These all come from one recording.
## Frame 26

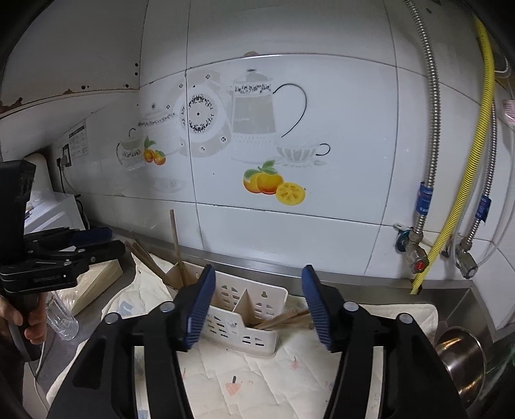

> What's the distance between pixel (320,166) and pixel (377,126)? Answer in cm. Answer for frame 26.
10.6 cm
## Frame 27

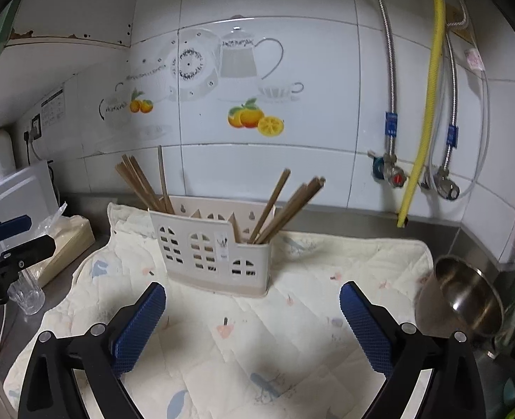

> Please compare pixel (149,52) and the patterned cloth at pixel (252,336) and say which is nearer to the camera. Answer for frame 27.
the patterned cloth at pixel (252,336)
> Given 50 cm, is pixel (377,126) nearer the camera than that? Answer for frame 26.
yes
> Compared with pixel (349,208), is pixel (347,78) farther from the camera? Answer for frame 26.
no
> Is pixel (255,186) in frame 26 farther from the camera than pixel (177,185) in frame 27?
no
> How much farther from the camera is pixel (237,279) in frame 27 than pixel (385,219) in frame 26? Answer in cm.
6.0 cm
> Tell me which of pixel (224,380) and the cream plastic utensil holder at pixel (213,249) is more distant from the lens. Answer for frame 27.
the cream plastic utensil holder at pixel (213,249)
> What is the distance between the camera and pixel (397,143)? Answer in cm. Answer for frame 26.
21.4 cm
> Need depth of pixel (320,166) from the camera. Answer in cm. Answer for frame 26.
26.8 cm
